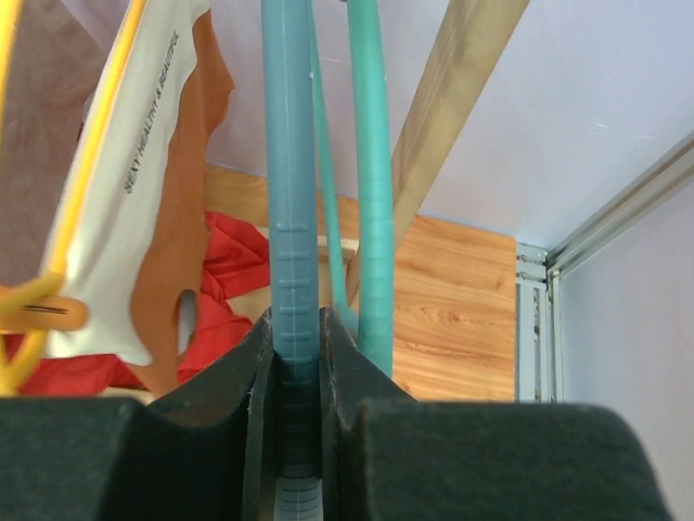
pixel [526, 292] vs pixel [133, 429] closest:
pixel [133, 429]
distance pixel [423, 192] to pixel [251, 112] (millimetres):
387
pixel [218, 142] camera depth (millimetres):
654
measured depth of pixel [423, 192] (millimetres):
276
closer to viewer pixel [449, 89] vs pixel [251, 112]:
pixel [449, 89]
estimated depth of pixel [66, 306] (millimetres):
158
